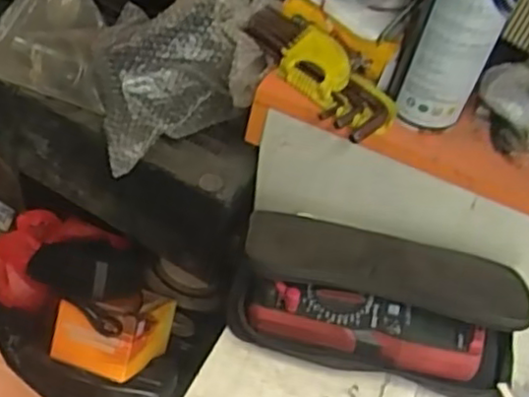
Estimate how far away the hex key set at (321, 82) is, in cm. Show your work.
Edge pixels: (264, 6), (378, 131)
Real span ~ 15.2 cm
Apparent span = sqrt((378 - 264)**2 + (131 - 6)**2) = 169 px
Focal length ~ 690 px
Depth = focal length * real span / apparent span = 690 * 15.2 / 169 = 62.1 cm
